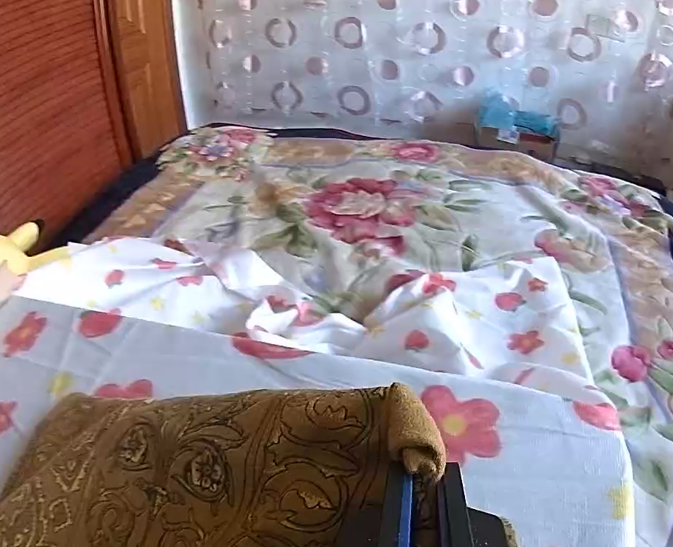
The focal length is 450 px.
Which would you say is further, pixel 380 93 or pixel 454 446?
pixel 380 93

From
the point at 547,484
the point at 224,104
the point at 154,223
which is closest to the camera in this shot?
the point at 547,484

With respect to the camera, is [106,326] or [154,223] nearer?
[106,326]

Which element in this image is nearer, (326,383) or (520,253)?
(326,383)

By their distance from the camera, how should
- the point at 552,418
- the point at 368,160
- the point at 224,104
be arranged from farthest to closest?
the point at 224,104, the point at 368,160, the point at 552,418

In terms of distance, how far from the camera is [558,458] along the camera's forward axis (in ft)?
0.565

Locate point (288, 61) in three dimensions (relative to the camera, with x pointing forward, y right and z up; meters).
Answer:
(1.875, -0.247, 0.953)

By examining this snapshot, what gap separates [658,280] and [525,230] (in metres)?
0.286

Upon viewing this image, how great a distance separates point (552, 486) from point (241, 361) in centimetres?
16.9

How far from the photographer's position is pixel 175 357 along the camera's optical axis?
248 mm

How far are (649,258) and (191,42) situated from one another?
209.6 centimetres

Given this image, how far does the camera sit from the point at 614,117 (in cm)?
148.1

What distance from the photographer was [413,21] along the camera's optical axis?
1.614m

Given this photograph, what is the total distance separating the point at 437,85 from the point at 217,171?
1042 mm

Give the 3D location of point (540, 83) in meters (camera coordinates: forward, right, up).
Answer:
(1.564, 0.754, 0.794)

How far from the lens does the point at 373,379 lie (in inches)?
8.65

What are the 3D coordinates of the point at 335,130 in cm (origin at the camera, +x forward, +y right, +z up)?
(136.1, -1.7, 44.5)

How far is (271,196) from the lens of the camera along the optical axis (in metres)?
1.024

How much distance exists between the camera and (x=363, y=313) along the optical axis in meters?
0.661

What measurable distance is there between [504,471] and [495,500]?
0.050ft

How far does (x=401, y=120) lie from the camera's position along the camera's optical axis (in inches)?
73.60

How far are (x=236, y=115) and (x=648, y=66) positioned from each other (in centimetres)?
180.8

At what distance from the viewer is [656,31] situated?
3.991ft
